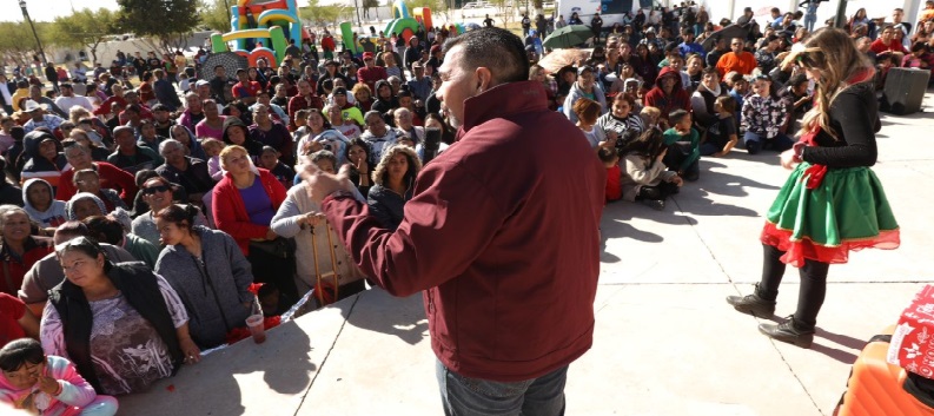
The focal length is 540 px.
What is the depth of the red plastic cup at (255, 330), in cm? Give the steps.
Endpoints: (254, 314), (257, 343)
True size: about 18.7 cm
Size in pixels = sqrt((257 - 254)^2 + (343 - 314)^2) = 29 px
Depth = focal length * true size / size in pixels = 540 * 18.7 / 29 = 348.2 cm
